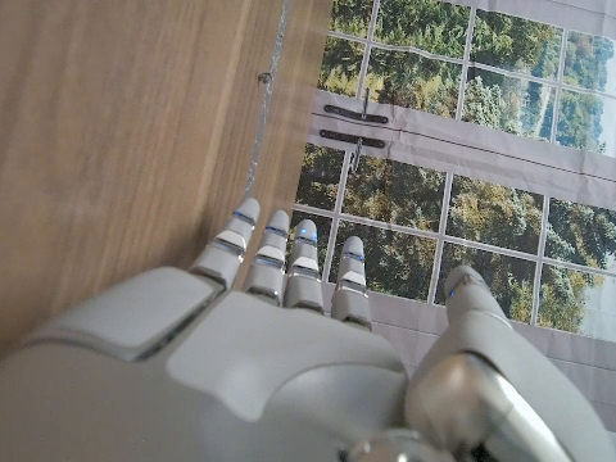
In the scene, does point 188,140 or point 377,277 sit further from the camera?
point 377,277

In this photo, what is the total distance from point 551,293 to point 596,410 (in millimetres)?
213

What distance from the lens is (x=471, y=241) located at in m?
0.497

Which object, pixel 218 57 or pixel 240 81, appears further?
pixel 240 81

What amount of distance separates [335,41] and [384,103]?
5.98 inches

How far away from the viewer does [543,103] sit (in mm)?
515

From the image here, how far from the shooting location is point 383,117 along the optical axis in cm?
54.2

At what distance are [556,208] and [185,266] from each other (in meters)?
0.638

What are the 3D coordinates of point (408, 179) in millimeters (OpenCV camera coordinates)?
(194, -91, 522)

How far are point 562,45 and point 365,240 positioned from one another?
560mm

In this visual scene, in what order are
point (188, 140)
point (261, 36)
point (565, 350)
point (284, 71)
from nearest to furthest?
point (188, 140) → point (261, 36) → point (284, 71) → point (565, 350)

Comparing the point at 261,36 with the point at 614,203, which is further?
the point at 614,203

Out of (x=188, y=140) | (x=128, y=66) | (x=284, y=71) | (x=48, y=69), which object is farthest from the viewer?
(x=284, y=71)

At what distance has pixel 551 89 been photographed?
517 mm

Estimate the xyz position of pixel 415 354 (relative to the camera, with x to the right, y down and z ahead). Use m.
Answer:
(0.196, 0.209, 0.488)

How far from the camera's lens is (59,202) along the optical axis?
10.4cm

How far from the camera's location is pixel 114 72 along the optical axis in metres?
0.116

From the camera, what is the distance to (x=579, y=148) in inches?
19.57

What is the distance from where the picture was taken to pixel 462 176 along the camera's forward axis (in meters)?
0.513

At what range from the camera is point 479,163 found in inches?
20.17

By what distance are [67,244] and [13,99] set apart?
42mm

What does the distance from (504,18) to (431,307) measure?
568 millimetres

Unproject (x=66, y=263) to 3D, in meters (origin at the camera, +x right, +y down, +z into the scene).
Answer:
(-0.079, 0.010, 0.110)
